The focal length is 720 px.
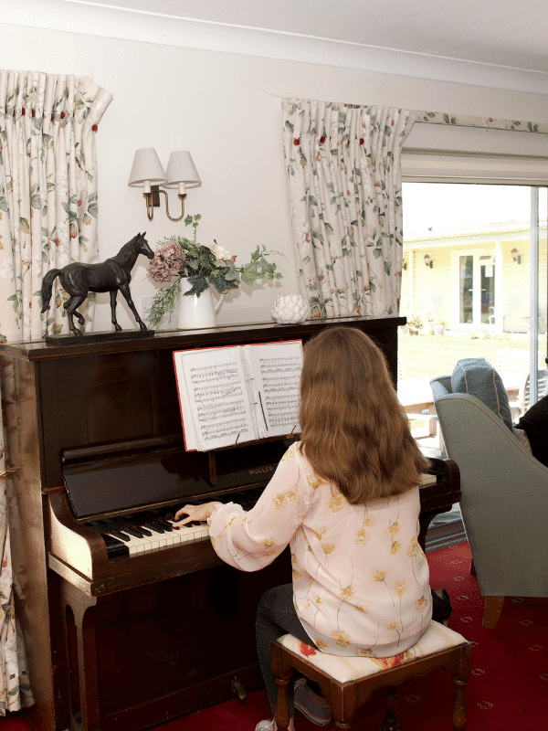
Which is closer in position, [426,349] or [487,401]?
[487,401]

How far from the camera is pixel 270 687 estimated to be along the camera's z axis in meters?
2.18

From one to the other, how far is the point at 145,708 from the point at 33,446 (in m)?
0.96

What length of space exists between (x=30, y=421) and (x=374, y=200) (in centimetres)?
201

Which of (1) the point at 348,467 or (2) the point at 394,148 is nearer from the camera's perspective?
(1) the point at 348,467

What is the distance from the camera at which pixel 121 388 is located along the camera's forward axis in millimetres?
2332

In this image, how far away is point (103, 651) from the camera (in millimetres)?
2285

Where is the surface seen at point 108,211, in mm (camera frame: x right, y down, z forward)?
(-654, -607, 2834)

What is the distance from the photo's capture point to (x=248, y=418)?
2432mm

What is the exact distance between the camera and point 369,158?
3.42 metres

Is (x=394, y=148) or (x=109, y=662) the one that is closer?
(x=109, y=662)

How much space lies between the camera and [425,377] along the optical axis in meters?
4.27

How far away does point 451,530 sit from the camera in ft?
13.2

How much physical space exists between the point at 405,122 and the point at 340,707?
272cm

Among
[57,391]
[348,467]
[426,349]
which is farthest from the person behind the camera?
[426,349]

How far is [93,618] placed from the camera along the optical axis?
6.68 ft

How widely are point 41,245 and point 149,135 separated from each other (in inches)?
26.4

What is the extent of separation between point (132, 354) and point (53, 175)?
2.55 feet

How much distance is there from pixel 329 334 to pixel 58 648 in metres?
1.33

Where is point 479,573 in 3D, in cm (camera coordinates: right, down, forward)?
(85, 86, 297)

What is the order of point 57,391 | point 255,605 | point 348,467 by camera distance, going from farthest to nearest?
point 255,605 → point 57,391 → point 348,467

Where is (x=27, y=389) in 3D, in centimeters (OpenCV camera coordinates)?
(-75, 7, 219)

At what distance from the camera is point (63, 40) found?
2.69 metres
